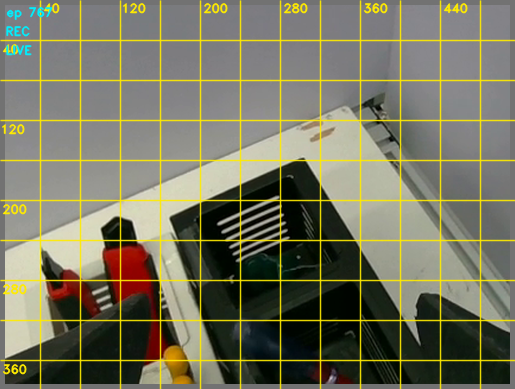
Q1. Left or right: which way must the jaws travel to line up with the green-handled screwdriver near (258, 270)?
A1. left

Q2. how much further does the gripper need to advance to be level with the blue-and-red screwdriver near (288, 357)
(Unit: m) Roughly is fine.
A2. 0.05 m

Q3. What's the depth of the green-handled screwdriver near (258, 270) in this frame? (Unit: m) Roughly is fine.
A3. 0.37 m

